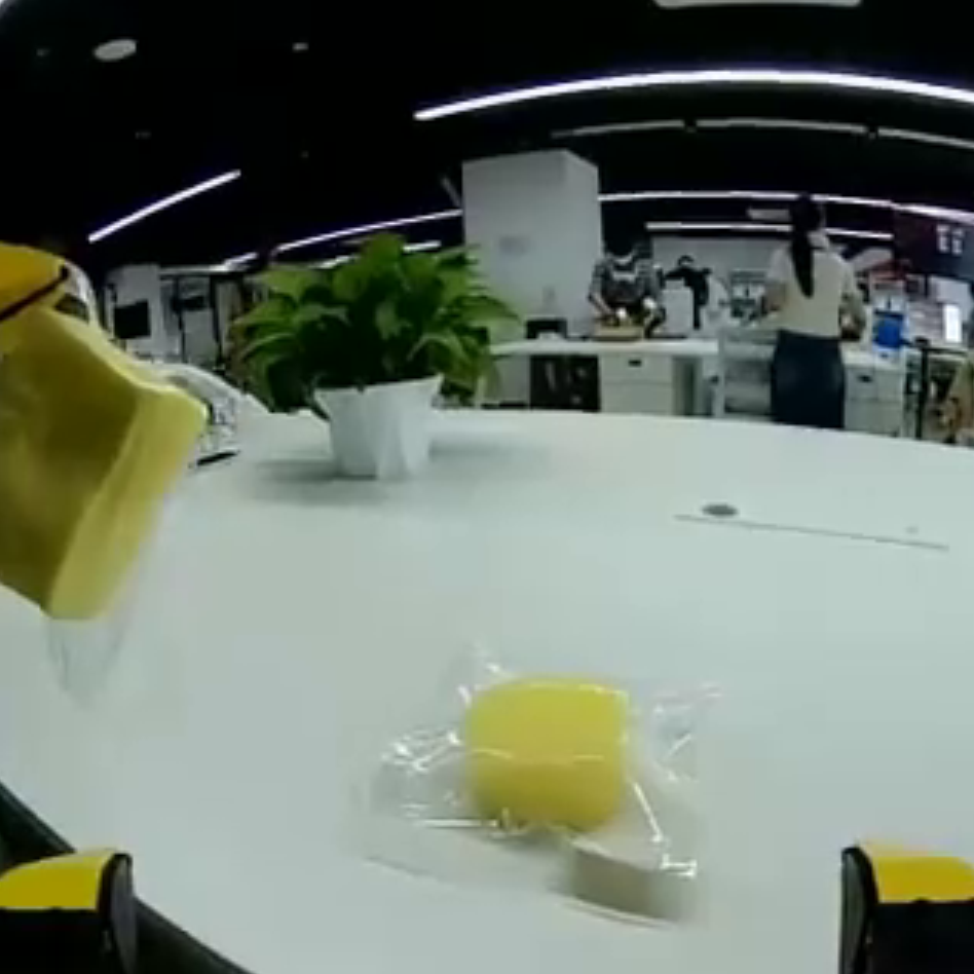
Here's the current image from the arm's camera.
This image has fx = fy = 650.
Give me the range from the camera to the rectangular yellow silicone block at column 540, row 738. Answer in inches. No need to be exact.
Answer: From the viewpoint of this photo, the rectangular yellow silicone block at column 540, row 738 is 11 in away.
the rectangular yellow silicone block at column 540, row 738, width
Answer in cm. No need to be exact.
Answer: To fit around the rectangular yellow silicone block at column 540, row 738, the fingers should spread 7 cm.
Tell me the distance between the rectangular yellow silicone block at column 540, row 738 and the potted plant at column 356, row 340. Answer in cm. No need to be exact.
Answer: The vector from the rectangular yellow silicone block at column 540, row 738 to the potted plant at column 356, row 340 has a length of 64 cm.
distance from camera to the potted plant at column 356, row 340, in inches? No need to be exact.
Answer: Relative to the camera, the potted plant at column 356, row 340 sits at a depth of 30 in.
